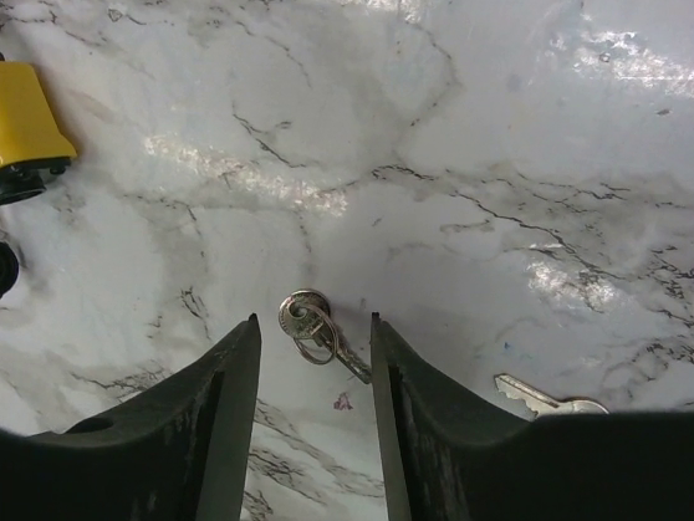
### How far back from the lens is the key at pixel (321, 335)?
about 6.9 in

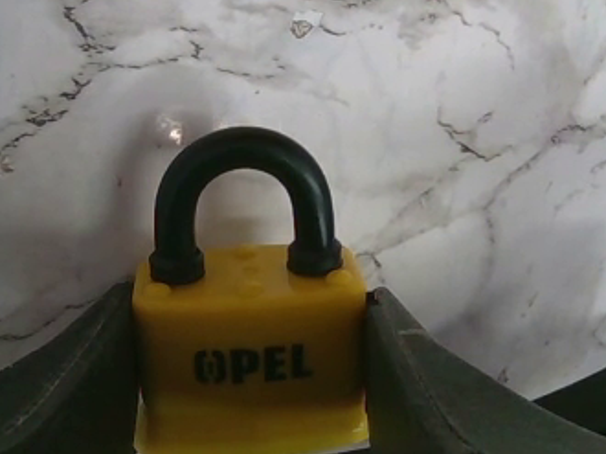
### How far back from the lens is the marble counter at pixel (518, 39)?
about 7.4 in

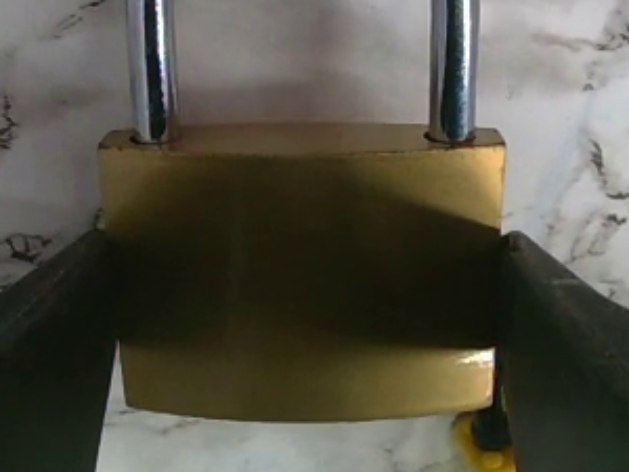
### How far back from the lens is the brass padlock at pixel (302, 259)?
about 5.3 in

